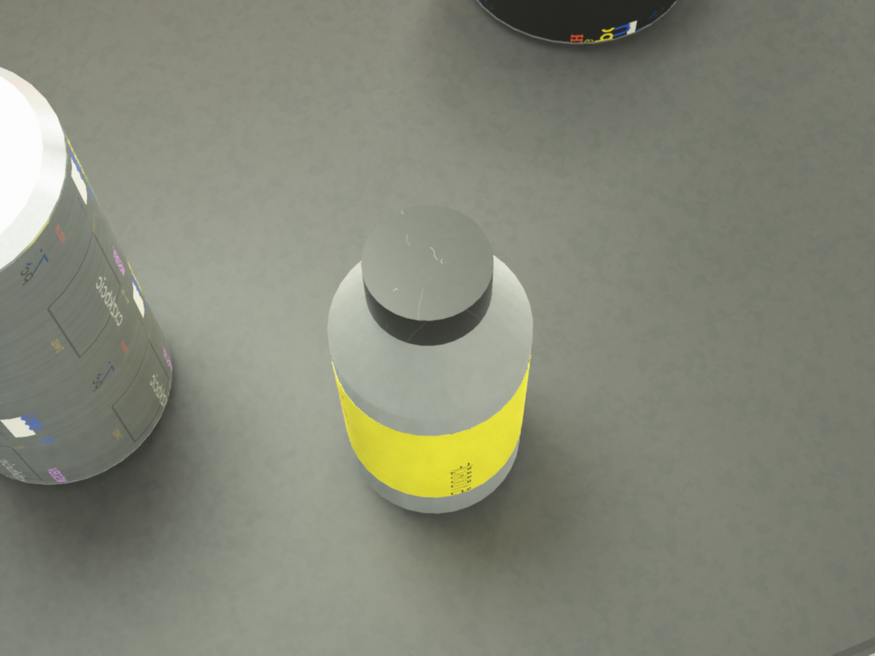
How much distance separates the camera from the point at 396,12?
0.44 meters

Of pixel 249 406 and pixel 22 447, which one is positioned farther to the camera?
pixel 249 406

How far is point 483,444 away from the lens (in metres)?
0.32

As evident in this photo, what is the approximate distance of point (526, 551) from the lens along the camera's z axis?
35.3cm

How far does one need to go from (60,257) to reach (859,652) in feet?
0.78

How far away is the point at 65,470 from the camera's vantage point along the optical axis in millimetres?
352

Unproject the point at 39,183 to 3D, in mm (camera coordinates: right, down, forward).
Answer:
(-87, -32, 267)

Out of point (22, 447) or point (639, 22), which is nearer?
point (22, 447)

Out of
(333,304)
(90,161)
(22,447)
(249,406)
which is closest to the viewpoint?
(333,304)

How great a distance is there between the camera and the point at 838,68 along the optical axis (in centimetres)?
42.8

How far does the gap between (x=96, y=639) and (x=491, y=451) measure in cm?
12.4

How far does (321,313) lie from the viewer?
389 millimetres

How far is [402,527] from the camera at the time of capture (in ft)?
1.17

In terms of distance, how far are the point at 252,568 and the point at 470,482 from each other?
0.226 ft

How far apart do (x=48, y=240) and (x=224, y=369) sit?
116 mm

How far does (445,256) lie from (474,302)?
1.3 cm

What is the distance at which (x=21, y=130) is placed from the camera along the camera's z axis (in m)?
0.27

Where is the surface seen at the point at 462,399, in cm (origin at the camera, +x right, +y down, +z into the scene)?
(0.6, 1.7, 29.2)

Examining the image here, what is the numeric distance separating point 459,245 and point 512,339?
1.20 inches

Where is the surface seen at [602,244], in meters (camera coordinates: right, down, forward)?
(0.054, -0.027, 0.398)

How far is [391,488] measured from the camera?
0.35 metres

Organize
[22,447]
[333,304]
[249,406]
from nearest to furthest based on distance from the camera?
[333,304] → [22,447] → [249,406]
